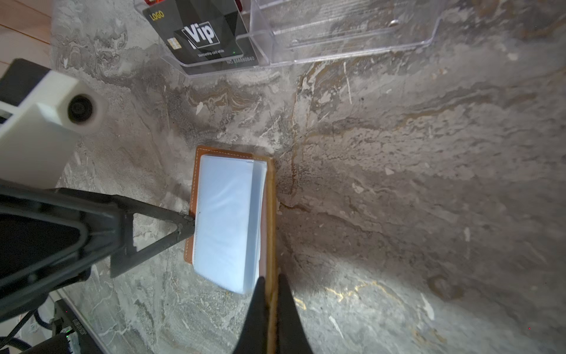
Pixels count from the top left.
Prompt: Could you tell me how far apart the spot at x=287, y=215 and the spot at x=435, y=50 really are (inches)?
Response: 5 inches

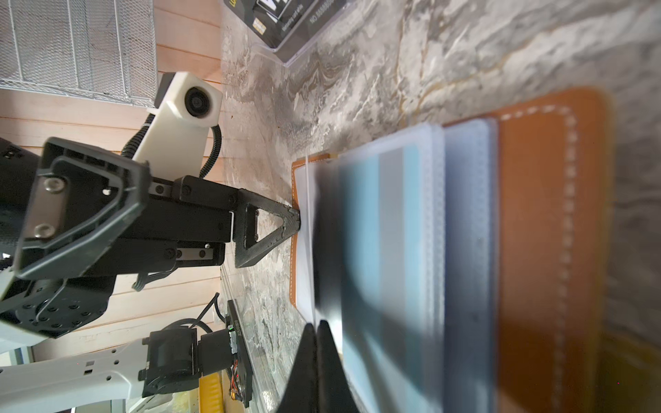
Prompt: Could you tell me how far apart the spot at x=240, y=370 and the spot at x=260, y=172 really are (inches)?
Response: 12 inches

